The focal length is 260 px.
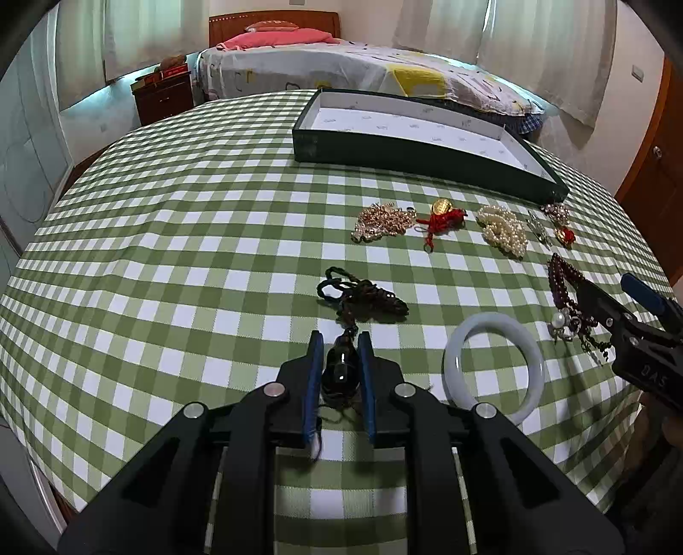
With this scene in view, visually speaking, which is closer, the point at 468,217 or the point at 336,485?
the point at 336,485

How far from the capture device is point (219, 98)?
4.199 ft

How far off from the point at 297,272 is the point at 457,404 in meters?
0.117

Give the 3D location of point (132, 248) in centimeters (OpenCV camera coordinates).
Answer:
(-16.4, -2.1, 15.8)

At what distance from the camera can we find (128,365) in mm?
107

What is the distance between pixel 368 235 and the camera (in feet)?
0.581

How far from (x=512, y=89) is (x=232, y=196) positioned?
6.081ft

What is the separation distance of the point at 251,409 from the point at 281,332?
68mm

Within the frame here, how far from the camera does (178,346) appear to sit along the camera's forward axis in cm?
12.0

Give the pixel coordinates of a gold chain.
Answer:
(382, 220)

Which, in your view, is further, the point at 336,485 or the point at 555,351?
the point at 555,351

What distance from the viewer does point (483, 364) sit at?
0.126m

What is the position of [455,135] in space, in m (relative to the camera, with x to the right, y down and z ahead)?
(0.179, -0.220, 0.340)

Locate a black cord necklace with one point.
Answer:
(363, 297)

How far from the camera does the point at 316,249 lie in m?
0.169

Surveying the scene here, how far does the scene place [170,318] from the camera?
0.129 metres

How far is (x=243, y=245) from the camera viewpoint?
16.8cm

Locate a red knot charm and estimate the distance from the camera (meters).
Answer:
[442, 220], 0.184 meters

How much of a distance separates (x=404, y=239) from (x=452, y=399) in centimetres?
11.2

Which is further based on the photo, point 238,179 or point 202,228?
point 238,179

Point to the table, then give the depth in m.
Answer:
(171, 239), 0.167 m

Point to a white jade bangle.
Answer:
(495, 372)
